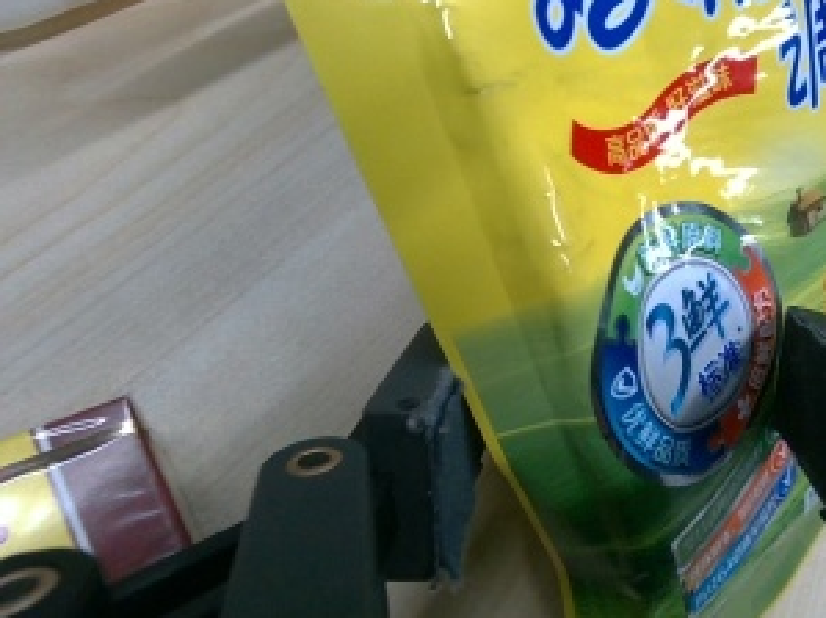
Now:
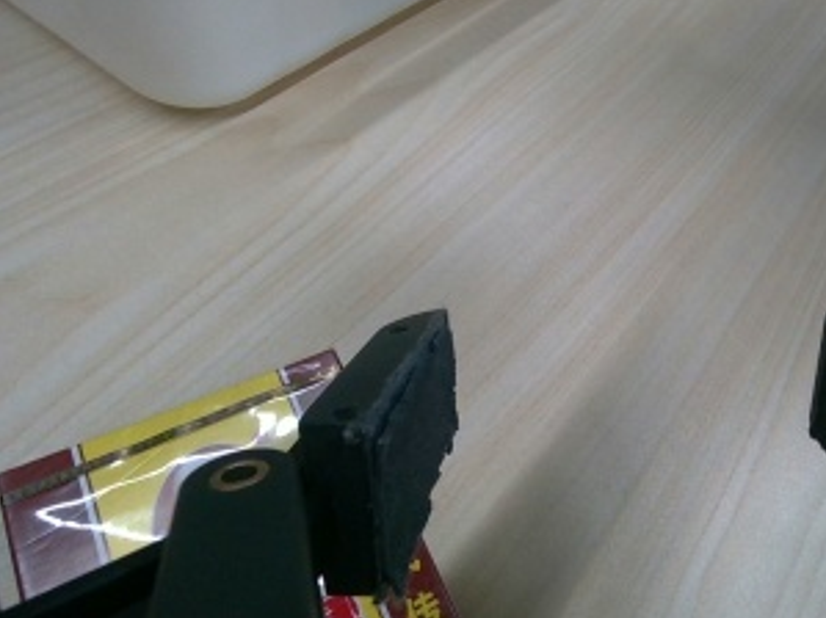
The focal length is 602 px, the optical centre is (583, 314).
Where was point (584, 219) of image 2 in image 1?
hidden
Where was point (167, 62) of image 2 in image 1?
out of view
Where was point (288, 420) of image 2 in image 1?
[45, 504]
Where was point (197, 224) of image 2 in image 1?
out of view
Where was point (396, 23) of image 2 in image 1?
out of view
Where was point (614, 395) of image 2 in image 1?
hidden
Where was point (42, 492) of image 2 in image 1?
out of view
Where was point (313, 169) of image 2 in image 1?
[127, 135]
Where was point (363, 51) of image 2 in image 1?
out of view
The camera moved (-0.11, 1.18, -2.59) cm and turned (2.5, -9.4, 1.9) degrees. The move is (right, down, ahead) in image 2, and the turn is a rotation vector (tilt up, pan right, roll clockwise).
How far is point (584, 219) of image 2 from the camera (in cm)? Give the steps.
Match in image 1: hidden, so can't triangulate
Depth by eye ≈ 19.4 cm
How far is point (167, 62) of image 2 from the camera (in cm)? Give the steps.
Match in image 1: out of view, so can't triangulate
Depth by eye ≈ 16.0 cm
